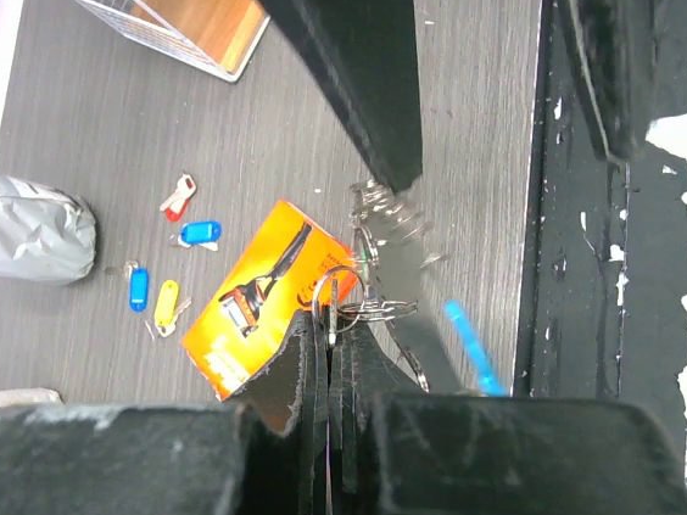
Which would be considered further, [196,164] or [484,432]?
[196,164]

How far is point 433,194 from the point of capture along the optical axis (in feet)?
1.37

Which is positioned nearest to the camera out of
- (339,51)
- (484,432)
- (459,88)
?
(484,432)

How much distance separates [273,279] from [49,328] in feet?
1.07

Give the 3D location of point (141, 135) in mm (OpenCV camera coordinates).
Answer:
(-235, -142, 557)

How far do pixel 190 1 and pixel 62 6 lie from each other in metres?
0.24

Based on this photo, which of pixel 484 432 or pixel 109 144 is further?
pixel 109 144

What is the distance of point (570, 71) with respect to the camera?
0.39 meters

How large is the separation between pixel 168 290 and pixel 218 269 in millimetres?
64

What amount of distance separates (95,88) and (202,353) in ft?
1.25

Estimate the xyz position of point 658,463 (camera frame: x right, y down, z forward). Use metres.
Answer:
(0.021, 0.014, 0.032)

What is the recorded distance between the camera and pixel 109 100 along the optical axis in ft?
1.93

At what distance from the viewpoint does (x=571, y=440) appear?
3.3 centimetres

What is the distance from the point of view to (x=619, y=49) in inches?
3.11

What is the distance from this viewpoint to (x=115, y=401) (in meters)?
0.52

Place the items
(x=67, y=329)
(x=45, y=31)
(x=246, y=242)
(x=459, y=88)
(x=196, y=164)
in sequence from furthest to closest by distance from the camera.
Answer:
(x=45, y=31)
(x=67, y=329)
(x=196, y=164)
(x=246, y=242)
(x=459, y=88)

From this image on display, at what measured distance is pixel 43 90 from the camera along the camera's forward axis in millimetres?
639

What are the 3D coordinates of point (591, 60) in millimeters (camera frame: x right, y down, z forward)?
(43, -34, 83)

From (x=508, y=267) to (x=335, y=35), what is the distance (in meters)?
0.31

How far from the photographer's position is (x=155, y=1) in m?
0.56

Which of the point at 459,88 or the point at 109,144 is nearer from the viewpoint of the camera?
the point at 459,88

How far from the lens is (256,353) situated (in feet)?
1.42

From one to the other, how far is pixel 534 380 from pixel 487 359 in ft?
0.12
